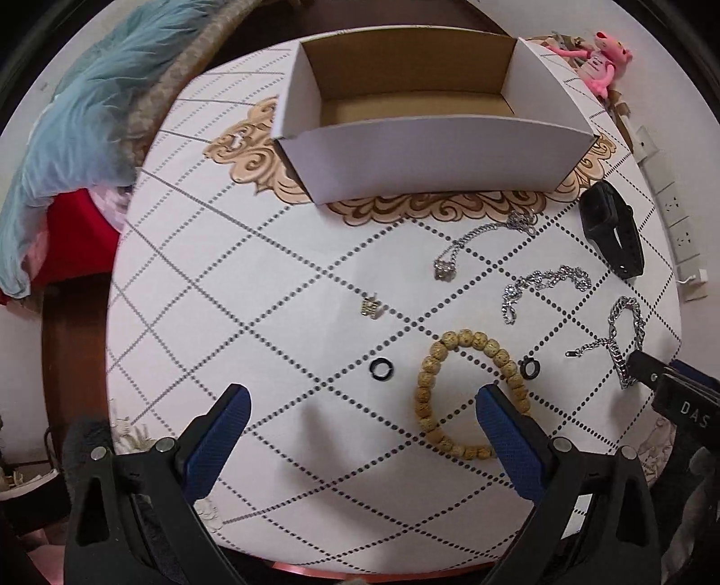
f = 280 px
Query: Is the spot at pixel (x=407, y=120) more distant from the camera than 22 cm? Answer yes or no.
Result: No.
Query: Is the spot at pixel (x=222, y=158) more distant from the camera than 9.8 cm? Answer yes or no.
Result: Yes.
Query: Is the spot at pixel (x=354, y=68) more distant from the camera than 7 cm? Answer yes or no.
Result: Yes.
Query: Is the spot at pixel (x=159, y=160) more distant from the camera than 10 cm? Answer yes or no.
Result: Yes.
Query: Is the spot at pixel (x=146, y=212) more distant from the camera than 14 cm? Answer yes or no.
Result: Yes.
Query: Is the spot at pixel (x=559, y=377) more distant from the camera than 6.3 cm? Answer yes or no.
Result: Yes.
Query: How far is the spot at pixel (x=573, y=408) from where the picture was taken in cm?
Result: 13.3 cm.
